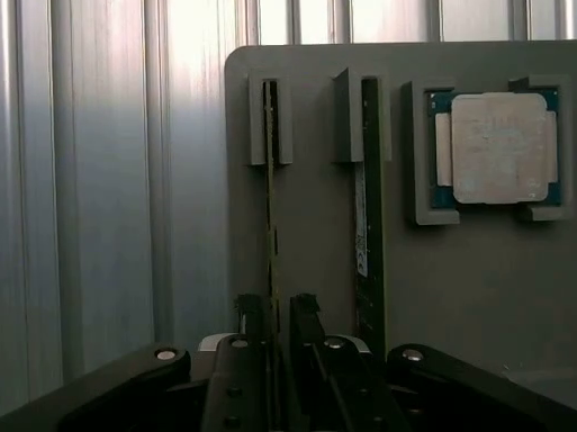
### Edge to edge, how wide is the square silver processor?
~4 centimeters

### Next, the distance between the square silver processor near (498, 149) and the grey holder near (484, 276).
~5 centimeters

